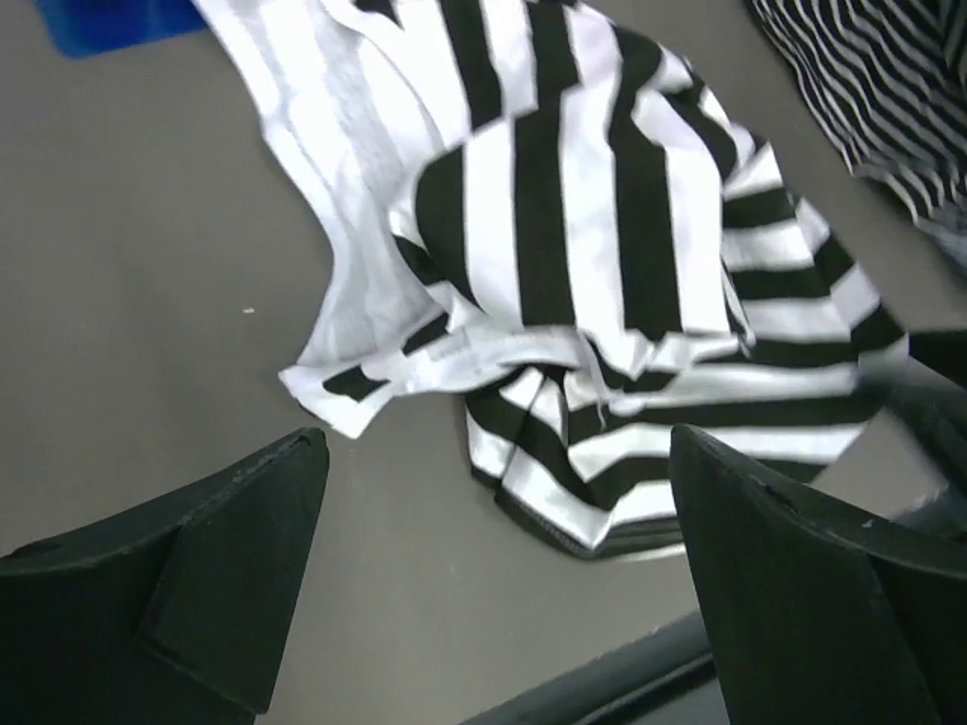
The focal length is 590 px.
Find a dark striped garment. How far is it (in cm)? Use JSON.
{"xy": [571, 249], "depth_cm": 21.8}
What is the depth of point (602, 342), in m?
0.24
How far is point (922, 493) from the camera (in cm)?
37.8
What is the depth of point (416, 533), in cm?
29.2
